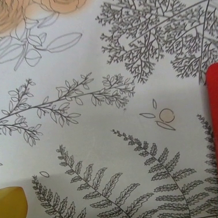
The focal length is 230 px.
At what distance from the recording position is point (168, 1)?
121 millimetres

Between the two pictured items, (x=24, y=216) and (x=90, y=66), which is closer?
(x=24, y=216)

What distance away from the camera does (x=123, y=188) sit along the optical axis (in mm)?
109

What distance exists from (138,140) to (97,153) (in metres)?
0.022

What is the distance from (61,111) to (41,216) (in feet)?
0.173

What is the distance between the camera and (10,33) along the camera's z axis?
5.23 inches

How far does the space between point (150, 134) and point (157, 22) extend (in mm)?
61

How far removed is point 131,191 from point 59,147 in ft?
0.139

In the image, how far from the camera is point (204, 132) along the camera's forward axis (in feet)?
0.351

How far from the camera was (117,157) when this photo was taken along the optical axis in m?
0.112

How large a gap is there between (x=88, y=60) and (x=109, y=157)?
52 millimetres

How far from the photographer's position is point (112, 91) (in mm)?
118

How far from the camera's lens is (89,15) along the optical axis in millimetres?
127

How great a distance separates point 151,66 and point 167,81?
1.1 cm

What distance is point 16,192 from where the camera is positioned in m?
0.091

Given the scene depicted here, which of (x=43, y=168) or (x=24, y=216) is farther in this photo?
(x=43, y=168)

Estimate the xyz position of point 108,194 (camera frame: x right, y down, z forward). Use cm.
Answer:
(0.0, 4.2, 11.0)

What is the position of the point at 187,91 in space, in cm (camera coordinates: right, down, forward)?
(4.0, -0.9, 11.2)

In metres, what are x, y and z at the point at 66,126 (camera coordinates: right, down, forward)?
(-0.022, 0.009, 0.119)

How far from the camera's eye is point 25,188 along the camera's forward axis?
0.117 m
